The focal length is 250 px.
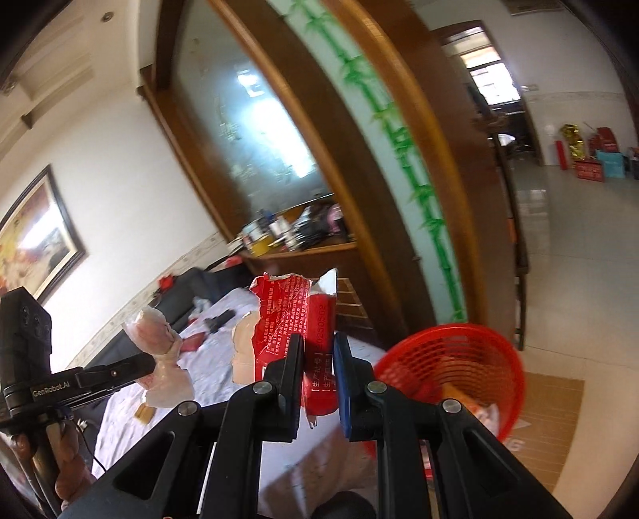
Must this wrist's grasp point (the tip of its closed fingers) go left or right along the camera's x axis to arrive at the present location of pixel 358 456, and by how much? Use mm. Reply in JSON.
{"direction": "right", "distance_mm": 56}

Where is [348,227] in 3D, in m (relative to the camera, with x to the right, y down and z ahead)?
(0.082, -0.121, 0.593)

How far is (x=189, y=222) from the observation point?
187.3cm

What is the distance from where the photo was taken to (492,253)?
388 millimetres

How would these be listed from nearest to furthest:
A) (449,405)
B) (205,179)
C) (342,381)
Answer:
(449,405), (342,381), (205,179)

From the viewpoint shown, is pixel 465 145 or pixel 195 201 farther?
pixel 195 201

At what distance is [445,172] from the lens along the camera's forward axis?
299 millimetres

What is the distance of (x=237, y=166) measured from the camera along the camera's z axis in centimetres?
114.0

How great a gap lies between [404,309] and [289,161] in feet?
2.056

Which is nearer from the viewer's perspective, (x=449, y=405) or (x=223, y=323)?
(x=449, y=405)

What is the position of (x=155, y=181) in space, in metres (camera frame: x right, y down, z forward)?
(-1.352, -0.811, 1.646)

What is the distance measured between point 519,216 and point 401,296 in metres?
0.494

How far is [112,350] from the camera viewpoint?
139.7 centimetres

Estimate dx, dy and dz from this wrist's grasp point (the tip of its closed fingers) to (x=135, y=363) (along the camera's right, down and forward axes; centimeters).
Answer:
(-13.9, 3.0, 1.3)

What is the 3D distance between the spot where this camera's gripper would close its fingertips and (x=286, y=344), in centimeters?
1.6

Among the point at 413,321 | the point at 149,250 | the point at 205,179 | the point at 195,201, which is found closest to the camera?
the point at 413,321

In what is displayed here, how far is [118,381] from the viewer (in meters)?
0.129

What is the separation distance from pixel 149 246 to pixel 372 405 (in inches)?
85.59

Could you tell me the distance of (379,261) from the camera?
1.893ft

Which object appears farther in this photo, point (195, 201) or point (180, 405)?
point (195, 201)

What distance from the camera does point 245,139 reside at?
909 millimetres

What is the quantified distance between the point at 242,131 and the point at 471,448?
1.137 metres

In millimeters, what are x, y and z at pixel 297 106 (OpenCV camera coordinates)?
(-37, -358, 425)

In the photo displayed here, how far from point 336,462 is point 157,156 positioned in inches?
91.61

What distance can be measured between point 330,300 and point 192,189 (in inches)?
76.61

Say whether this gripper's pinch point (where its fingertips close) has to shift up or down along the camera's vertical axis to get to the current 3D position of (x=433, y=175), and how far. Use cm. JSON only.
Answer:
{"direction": "up", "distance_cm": 19.1}

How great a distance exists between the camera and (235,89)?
71.9 cm
